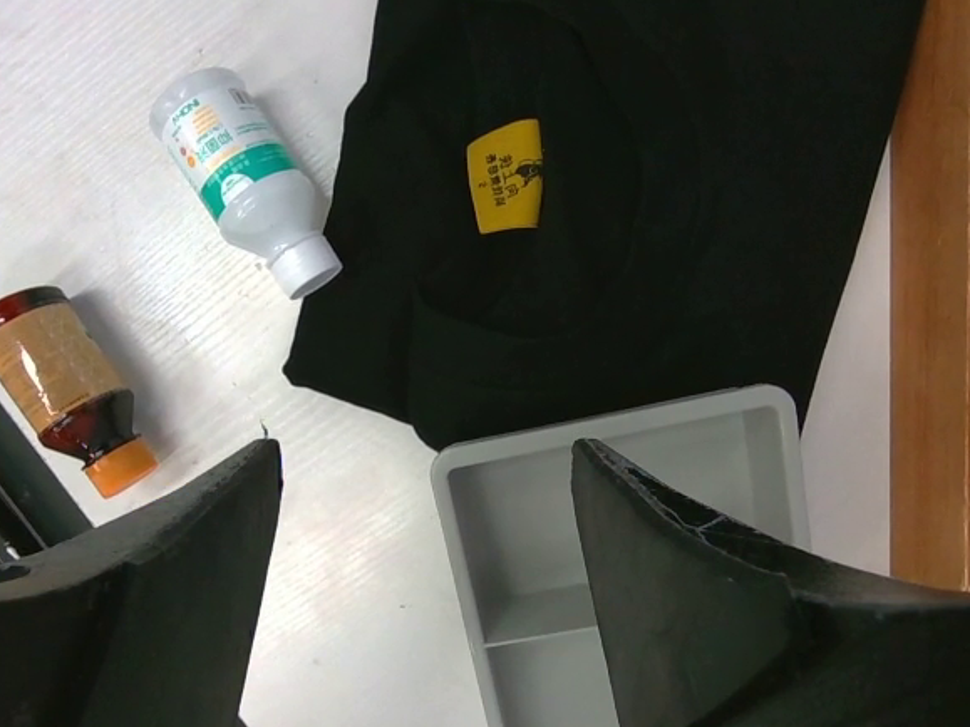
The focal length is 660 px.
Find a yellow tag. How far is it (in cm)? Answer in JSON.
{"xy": [506, 156], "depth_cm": 27.0}
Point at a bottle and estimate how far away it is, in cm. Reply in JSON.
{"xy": [211, 128], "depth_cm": 27.1}
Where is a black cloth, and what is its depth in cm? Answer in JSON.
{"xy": [714, 108], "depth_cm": 27.4}
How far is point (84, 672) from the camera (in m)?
0.06
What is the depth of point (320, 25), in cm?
30.8
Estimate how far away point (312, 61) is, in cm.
31.0
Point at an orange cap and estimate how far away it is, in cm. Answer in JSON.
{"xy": [126, 463], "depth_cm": 29.9}
